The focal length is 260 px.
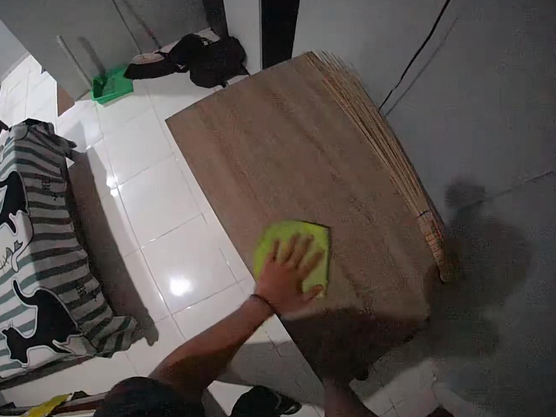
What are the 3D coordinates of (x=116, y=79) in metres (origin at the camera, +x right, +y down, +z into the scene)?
(-1.212, -0.994, 1.522)

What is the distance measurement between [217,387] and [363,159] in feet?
4.066

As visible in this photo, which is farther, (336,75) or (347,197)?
(336,75)

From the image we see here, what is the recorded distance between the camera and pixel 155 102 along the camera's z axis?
1.503 m

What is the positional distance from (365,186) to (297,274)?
260 mm

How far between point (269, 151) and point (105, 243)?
3.887 ft

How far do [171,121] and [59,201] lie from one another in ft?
3.356

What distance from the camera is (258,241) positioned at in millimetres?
565

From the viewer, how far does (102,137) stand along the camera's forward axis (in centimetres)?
142.9

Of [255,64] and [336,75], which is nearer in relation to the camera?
[336,75]

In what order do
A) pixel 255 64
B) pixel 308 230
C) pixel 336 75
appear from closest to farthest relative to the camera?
pixel 308 230 < pixel 336 75 < pixel 255 64

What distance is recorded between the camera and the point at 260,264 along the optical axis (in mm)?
547

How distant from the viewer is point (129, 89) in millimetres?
1524

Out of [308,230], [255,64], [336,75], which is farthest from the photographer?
[255,64]

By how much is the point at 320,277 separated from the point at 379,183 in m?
0.265

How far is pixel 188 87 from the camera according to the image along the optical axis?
153.0cm

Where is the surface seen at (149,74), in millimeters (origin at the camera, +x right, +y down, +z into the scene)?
(-918, -982, 1550)

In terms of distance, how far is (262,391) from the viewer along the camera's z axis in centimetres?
115.0

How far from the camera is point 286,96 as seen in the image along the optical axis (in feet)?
2.136

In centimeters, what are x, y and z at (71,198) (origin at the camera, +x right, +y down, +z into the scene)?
(-123.9, -6.3, 121.5)

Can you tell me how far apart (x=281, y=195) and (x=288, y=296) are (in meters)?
0.225

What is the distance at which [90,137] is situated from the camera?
143.5 cm

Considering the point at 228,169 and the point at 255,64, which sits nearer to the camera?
the point at 228,169
